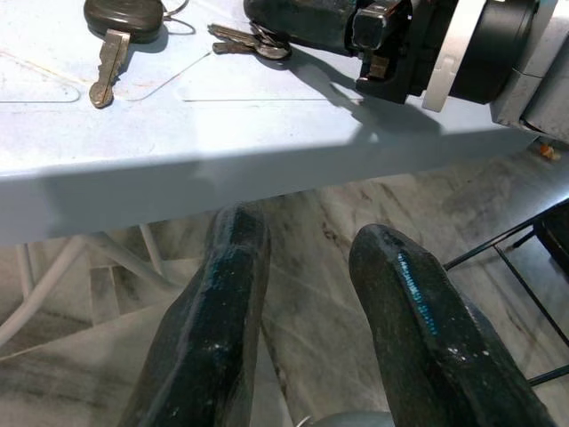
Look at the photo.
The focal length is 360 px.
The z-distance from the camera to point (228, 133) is 0.167 meters.
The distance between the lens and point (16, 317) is 0.633 meters.
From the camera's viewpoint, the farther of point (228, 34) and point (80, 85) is point (228, 34).
